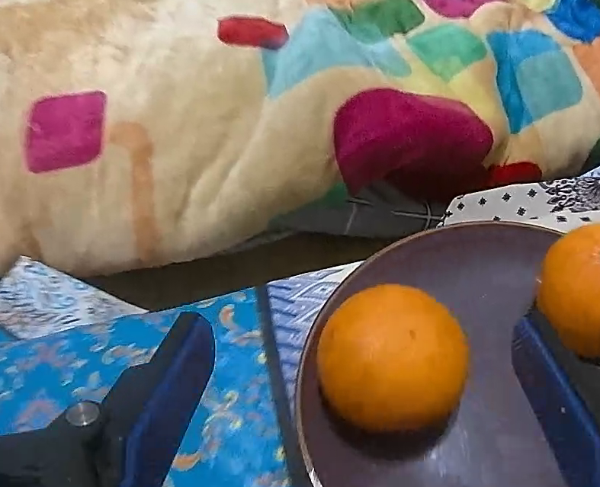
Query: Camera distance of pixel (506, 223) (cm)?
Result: Pixel (506, 223) appears at a camera distance of 24.3 centimeters.
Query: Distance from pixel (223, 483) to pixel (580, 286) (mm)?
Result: A string stretched from pixel (580, 286) to pixel (223, 483) would measure 179 millimeters.
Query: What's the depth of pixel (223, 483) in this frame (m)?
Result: Along the camera's viewing axis, pixel (223, 483) is 0.189 meters out.
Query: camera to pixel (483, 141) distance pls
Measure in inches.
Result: From the lens, pixel (483, 141) is about 15.5 inches away.
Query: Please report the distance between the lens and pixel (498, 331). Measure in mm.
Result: Along the camera's viewing axis, pixel (498, 331) is 217 millimeters out.
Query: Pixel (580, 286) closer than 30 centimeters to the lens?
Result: Yes
